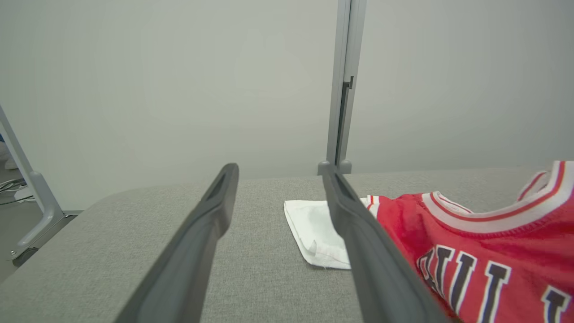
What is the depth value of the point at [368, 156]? 71.1 centimetres
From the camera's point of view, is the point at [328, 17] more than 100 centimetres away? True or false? false
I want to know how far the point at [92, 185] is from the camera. 71.7 centimetres
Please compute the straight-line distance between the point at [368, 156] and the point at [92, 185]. 92.6 centimetres
